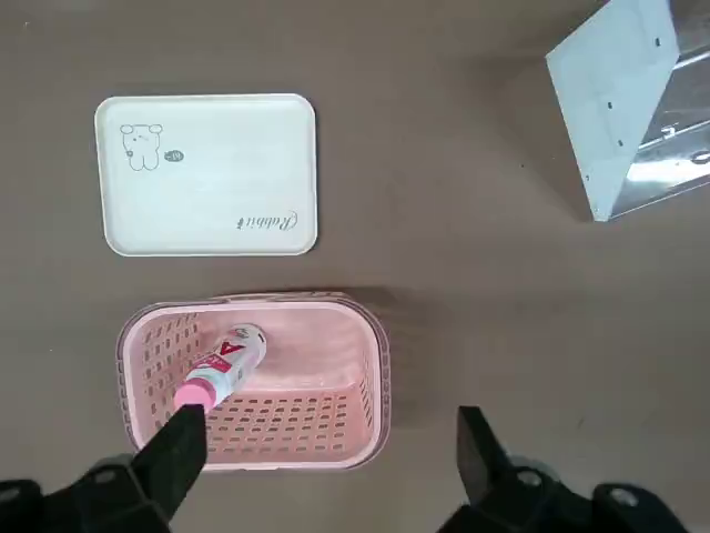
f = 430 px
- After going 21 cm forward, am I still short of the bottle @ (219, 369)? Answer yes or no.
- Yes
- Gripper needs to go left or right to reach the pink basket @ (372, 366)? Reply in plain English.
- The pink basket @ (372, 366)? right.
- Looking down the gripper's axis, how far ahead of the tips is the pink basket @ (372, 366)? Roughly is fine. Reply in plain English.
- Around 31 cm forward.
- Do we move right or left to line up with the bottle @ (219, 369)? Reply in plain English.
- The bottle @ (219, 369)? left.
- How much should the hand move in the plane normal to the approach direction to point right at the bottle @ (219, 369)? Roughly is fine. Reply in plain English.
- It's 15 cm left and 10 cm down in the gripper's frame.
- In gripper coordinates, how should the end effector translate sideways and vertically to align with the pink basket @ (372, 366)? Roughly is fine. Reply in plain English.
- It's 2 cm right and 9 cm down.
